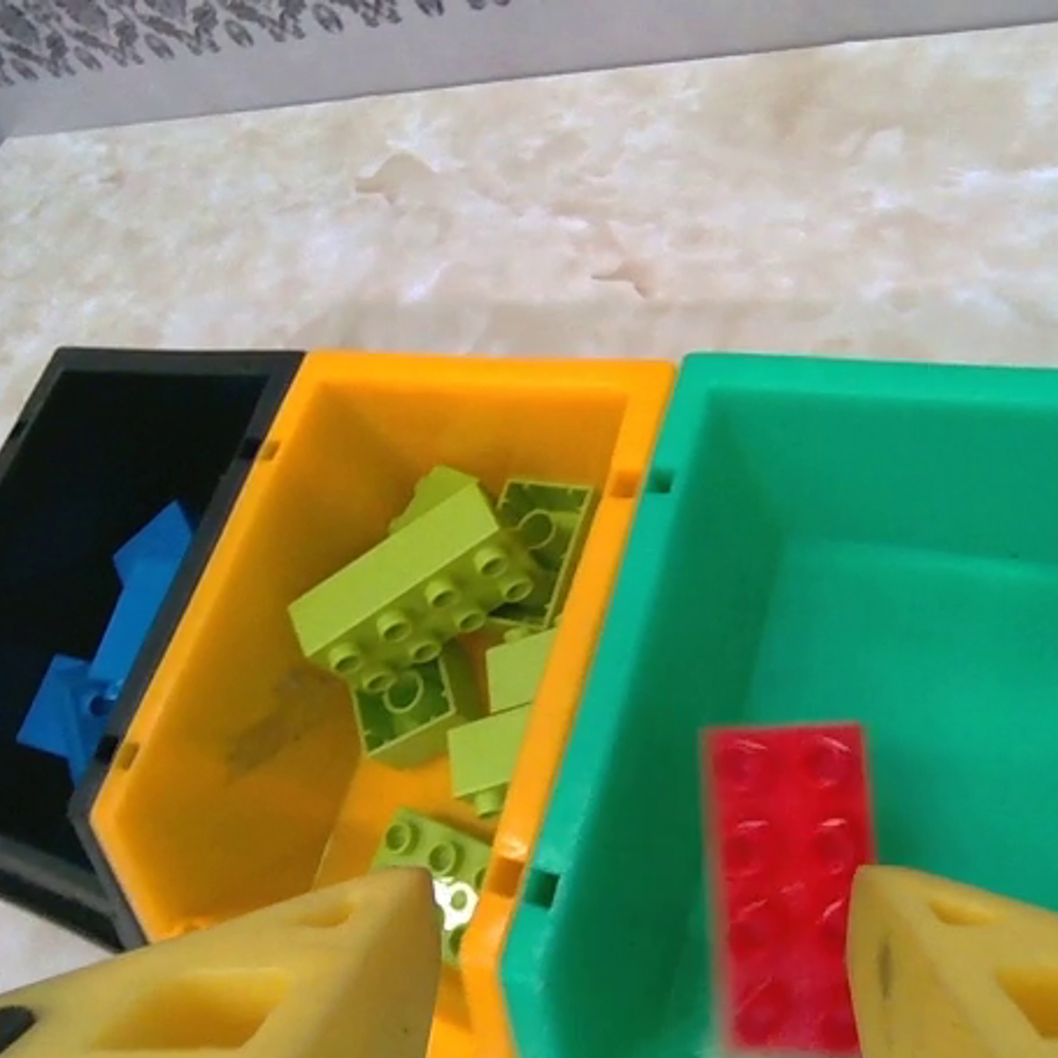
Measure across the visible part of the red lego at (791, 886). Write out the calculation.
True size: about 6.2 cm
Endpoints: (786, 726), (798, 1053)
Size in pixels = sqrt((798 - 786)^2 + (1053 - 726)^2) = 327 px
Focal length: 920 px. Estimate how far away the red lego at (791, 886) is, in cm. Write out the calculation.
Depth = focal length * true size / size in pixels = 920 * 6.2 / 327 = 17.4 cm
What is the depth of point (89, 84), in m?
0.52
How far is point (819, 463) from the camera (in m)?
0.23
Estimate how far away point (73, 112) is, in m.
0.55
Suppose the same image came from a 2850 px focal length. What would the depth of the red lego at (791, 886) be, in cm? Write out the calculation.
Depth = focal length * true size / size in pixels = 2850 * 6.2 / 327 = 54.0 cm
